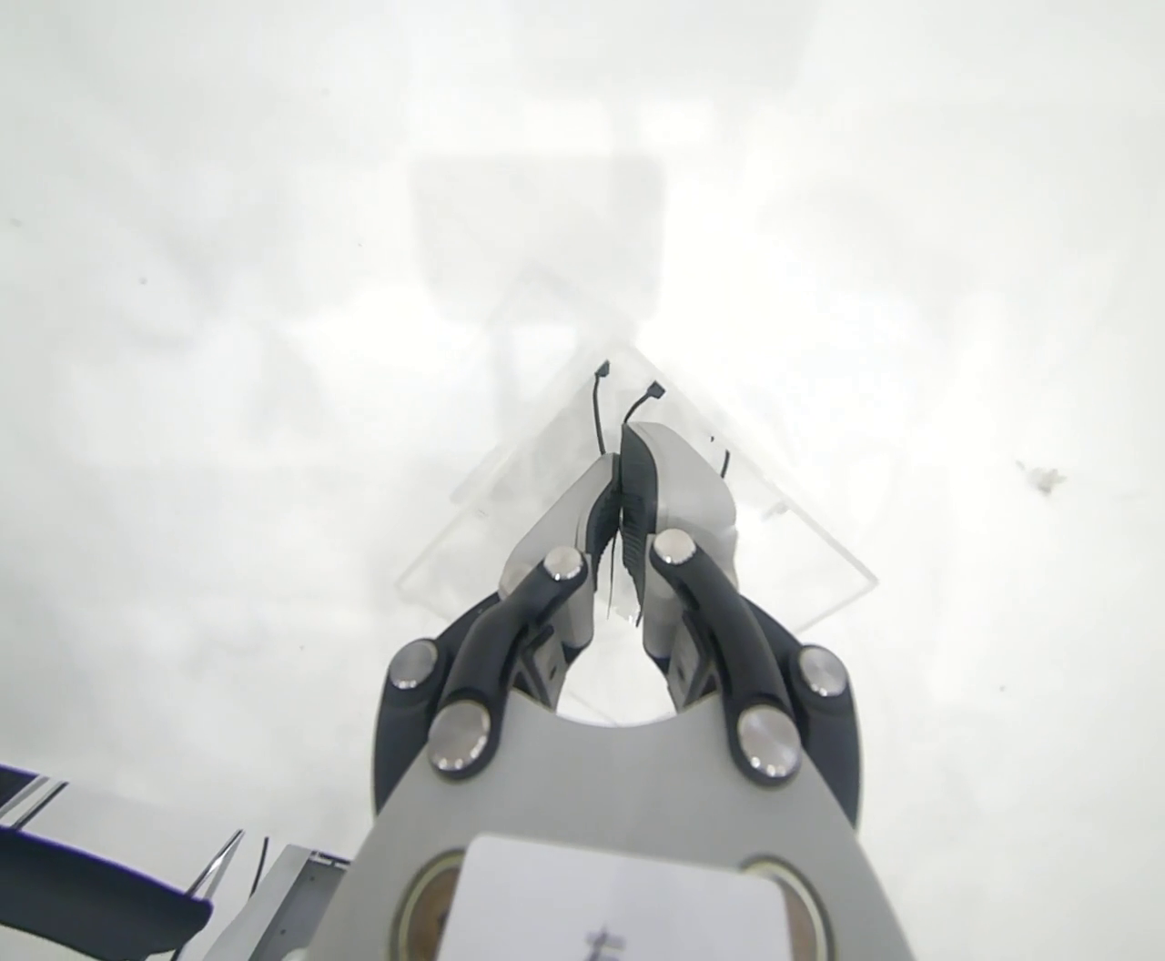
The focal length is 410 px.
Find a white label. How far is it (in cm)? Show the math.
Pixel: (528, 899)
Edge pixels: (454, 897), (783, 897)
Size in pixels = 783 - 454 = 329 px
Physical size ≈ 3.6 cm
Depth = focal length · physical size / size in pixels = 410 · 3.6 / 329 = 4.5 cm
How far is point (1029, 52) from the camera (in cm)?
9.4
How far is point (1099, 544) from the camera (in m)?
0.147
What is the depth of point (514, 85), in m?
0.100
